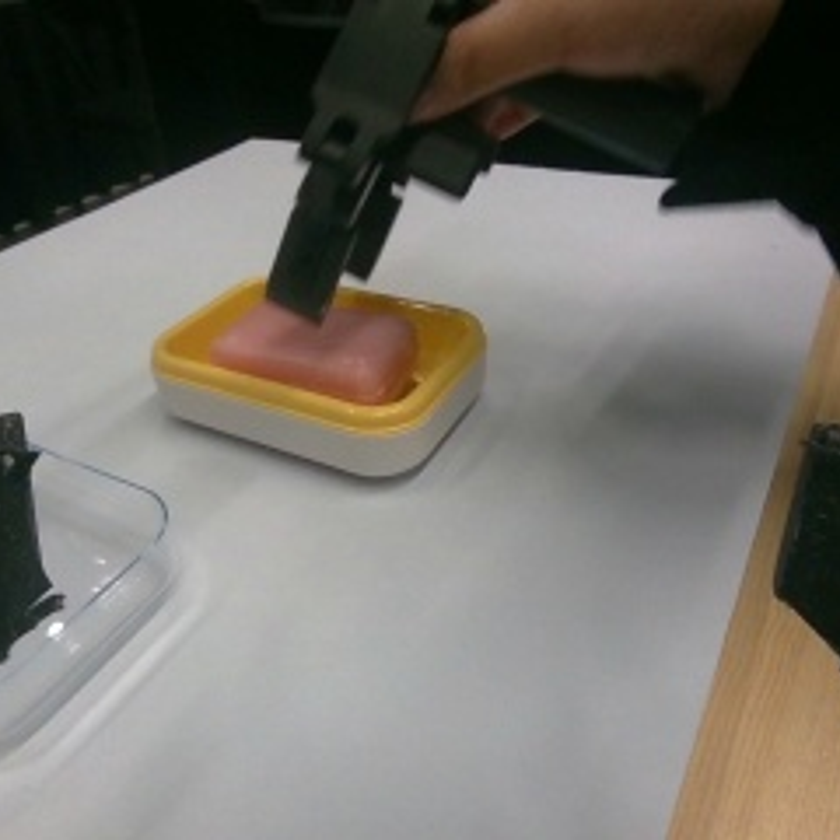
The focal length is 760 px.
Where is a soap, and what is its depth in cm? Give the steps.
Position in the image: (330, 355)
Opposite edges: (224, 329), (412, 366)
Size in the image = √((412 − 224)² + (366 − 329)²) = 192 px
Actual size ≈ 8.1 cm
Depth = focal length × actual size / size in the image = 760 × 8.1 / 192 = 32.1 cm
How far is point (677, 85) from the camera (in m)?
0.23
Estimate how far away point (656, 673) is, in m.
0.22
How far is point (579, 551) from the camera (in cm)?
26.1
